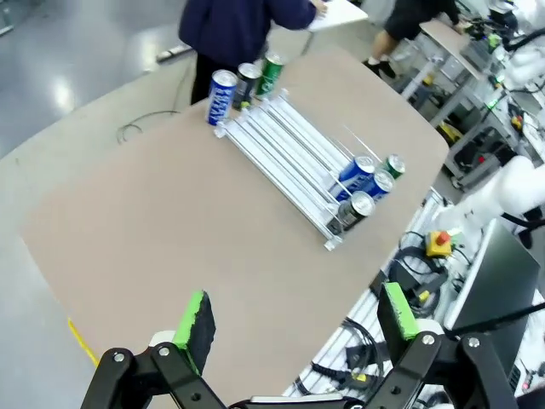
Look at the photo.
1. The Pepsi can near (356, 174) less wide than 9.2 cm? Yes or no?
yes
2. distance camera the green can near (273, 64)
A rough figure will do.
That's 69 cm.
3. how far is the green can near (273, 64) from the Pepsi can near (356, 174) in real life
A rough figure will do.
Estimated: 33 cm.
